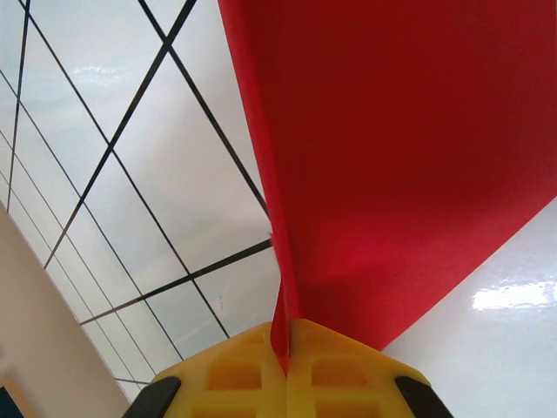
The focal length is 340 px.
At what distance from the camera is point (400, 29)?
91 millimetres

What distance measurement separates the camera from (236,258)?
0.612 ft

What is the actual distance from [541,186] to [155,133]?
17.0cm

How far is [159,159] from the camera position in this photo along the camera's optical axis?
0.193m

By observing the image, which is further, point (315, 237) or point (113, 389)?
point (113, 389)

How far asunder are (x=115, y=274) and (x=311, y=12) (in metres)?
0.300

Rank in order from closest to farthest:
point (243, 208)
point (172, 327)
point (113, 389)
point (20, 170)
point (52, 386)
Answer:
point (243, 208) → point (172, 327) → point (20, 170) → point (52, 386) → point (113, 389)

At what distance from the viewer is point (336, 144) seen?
0.377ft

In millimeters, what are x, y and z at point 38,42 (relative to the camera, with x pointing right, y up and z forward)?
(-158, 113, 225)

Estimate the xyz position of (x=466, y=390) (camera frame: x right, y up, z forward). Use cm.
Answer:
(7.1, -6.7, 12.9)

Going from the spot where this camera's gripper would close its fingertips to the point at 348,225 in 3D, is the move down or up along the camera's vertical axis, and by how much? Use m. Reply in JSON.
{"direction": "up", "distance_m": 0.030}

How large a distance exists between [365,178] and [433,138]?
0.025m

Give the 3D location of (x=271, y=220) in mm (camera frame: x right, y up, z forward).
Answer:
(-3, -4, 156)

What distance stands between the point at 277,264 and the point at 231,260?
0.035 metres

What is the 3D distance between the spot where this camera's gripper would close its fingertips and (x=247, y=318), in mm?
118

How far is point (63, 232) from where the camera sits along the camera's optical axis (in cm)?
37.5

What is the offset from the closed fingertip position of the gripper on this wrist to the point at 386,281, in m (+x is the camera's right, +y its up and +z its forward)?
(0.038, 0.009, 0.032)

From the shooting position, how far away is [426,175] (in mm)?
102

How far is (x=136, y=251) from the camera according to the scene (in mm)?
268

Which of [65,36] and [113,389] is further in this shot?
[113,389]

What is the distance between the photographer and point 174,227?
0.215 meters

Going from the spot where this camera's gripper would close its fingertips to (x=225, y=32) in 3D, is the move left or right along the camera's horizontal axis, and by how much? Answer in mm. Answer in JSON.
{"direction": "left", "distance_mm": 22}

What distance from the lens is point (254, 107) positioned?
131 mm

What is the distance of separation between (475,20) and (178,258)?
7.91 inches

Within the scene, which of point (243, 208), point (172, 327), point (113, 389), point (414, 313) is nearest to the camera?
point (414, 313)

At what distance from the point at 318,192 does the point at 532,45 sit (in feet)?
0.234

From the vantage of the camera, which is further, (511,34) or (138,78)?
(138,78)
